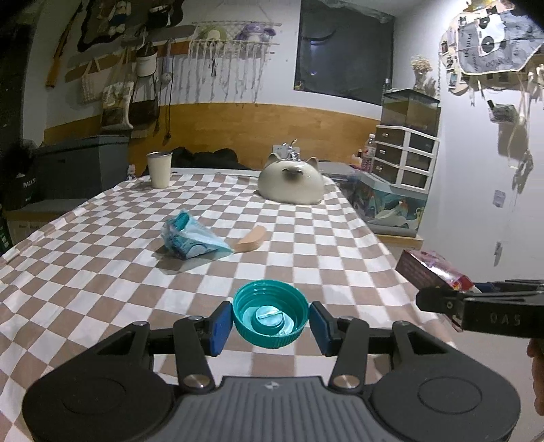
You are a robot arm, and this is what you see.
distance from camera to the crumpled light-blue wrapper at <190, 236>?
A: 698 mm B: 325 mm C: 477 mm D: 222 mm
B
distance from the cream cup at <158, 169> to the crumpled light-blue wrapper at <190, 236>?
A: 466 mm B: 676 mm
A
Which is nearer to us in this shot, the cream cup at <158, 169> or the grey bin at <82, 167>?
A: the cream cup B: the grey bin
A
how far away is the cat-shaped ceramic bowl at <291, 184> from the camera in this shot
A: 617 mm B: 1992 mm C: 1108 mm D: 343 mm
A
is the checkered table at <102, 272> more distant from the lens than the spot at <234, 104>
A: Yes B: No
B
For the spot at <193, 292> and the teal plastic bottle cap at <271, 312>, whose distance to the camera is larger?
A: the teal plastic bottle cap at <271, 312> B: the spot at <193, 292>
B
